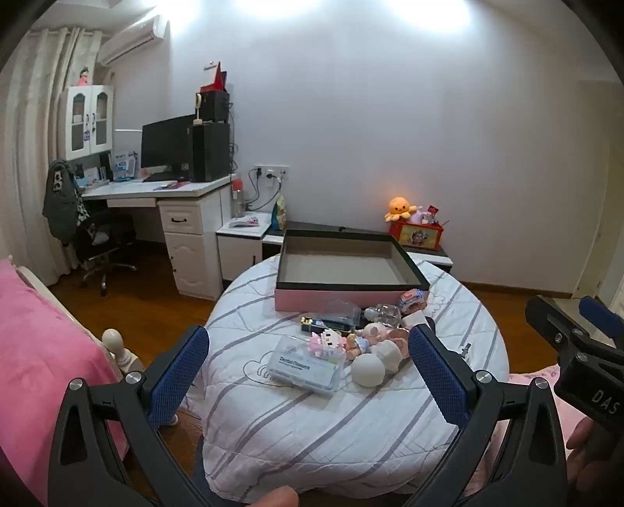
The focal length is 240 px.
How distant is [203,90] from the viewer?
3.637 ft

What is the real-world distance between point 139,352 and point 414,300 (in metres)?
1.336

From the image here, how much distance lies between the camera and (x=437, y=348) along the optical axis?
80 mm

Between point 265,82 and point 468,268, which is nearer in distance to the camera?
point 265,82

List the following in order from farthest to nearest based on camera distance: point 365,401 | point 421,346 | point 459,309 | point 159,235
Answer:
point 159,235, point 459,309, point 365,401, point 421,346

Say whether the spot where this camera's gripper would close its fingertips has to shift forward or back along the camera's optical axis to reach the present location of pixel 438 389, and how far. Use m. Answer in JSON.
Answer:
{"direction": "back", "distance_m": 0.060}

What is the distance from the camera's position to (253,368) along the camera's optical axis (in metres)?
0.291

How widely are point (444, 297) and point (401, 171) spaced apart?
1.220 meters

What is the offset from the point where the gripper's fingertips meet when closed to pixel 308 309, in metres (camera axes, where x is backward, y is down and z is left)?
(-0.275, 0.056, -0.005)

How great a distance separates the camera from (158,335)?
44.84 inches

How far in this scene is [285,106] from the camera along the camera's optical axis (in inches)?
53.00

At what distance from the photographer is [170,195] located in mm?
1145

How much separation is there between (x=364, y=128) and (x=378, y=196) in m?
0.466

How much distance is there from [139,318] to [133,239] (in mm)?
712

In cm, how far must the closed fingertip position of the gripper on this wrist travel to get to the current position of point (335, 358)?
18.3

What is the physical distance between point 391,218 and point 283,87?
3.620ft

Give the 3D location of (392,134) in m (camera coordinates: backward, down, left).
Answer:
(-1.331, -0.784, -0.553)

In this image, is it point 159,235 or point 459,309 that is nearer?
point 459,309

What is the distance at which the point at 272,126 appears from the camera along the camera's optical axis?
1420 mm

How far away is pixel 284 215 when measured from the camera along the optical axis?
1548mm

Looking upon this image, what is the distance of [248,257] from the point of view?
1.440 m

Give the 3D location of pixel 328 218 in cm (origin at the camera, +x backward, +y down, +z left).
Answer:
(-164.3, -26.4, -15.9)

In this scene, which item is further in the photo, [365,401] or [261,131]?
[261,131]

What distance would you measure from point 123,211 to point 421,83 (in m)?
2.530

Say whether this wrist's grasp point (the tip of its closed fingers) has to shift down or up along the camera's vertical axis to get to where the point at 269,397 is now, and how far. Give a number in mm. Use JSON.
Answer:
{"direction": "down", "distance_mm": 137}

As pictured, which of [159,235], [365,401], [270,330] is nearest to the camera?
[365,401]

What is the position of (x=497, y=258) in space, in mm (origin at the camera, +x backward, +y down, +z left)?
(-1545, 17, -1600)
